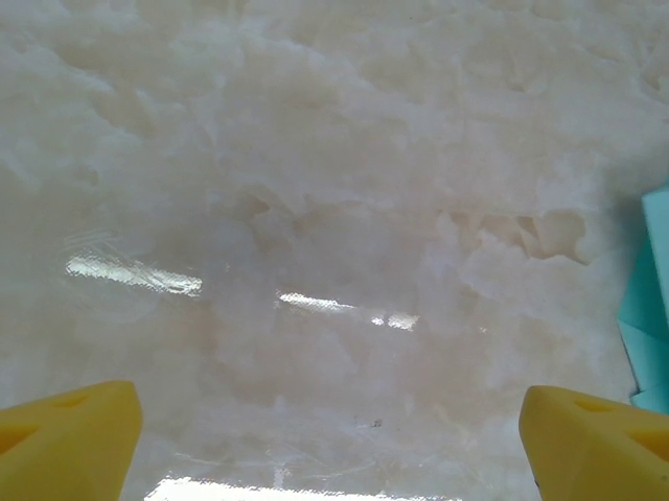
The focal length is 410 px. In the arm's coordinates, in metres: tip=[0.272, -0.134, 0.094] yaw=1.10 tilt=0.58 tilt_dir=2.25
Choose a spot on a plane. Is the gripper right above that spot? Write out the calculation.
Plane: pixel (653, 313)
Going straight down, the gripper lands at: (279, 348)
Gap right in the picture ≈ 0.194 m
Gap up in the picture ≈ 0.012 m
Picture right, in the arm's axes = (cos(yaw), sin(yaw)) = (cos(1.10), sin(1.10)) = (0.454, 0.891)
Picture up, in the arm's axes = (-sin(yaw), cos(yaw)) = (-0.891, 0.454)
Move = gap right · picture right + gap up · picture up = 0.194 · (0.454, 0.891) + 0.012 · (-0.891, 0.454) = (0.077, 0.178) m
Target = tip + move = (0.272, -0.134) + (0.077, 0.178) = (0.349, 0.044) m
Distance to move = √(0.077² + 0.178²) = 0.194 m
Lined up (within 0.02 m)? 0.194 ≥ 0.02, so no
